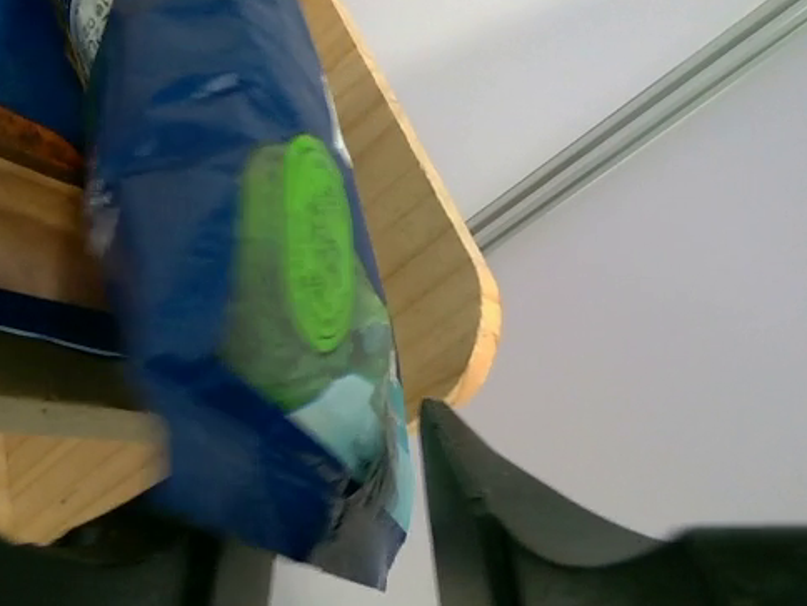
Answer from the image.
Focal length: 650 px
- Tell me which way, left or right, the TCP should go for the bag at pixel (227, 229).
A: left B: right
- A
